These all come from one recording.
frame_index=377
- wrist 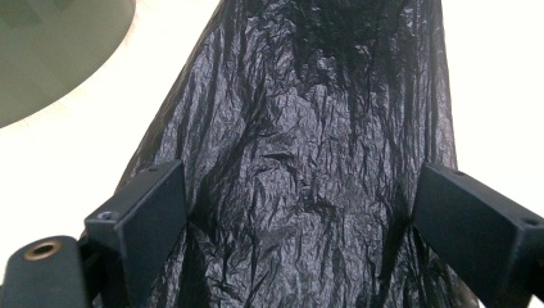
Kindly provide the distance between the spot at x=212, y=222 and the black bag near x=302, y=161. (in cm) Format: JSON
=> {"answer_cm": 3.6}
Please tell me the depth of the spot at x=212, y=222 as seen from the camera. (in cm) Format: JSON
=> {"answer_cm": 8.9}
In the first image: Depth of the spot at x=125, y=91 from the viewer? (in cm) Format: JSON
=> {"answer_cm": 13.0}
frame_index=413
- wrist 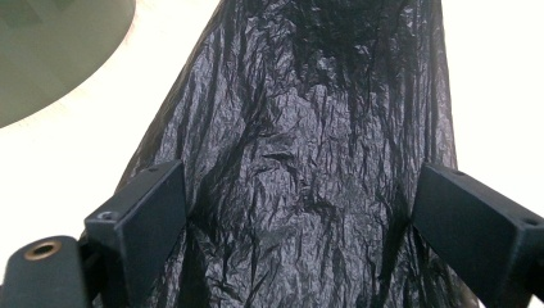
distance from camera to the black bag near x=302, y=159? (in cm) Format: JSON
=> {"answer_cm": 9.8}
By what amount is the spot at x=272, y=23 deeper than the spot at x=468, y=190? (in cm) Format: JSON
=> {"answer_cm": 7.2}
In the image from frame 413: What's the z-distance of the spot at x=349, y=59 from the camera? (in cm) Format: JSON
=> {"answer_cm": 12.6}
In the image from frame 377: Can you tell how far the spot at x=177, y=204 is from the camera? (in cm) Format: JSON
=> {"answer_cm": 7.6}
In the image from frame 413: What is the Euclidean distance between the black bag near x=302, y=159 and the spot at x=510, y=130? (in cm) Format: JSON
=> {"answer_cm": 9.7}
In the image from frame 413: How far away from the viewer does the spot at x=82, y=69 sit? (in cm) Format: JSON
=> {"answer_cm": 13.0}
